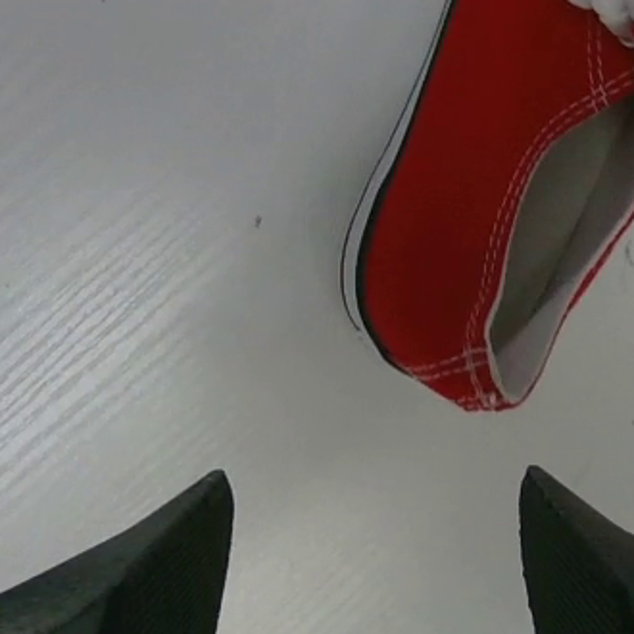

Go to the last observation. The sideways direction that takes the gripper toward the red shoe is right.
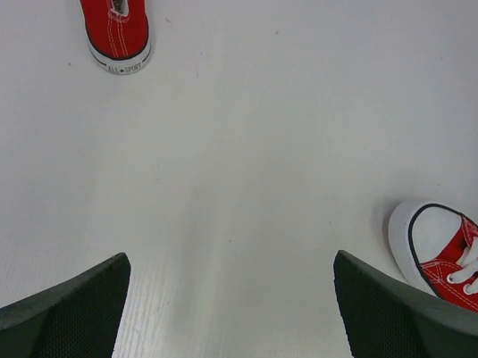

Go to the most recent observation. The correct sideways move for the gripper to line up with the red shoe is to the left.
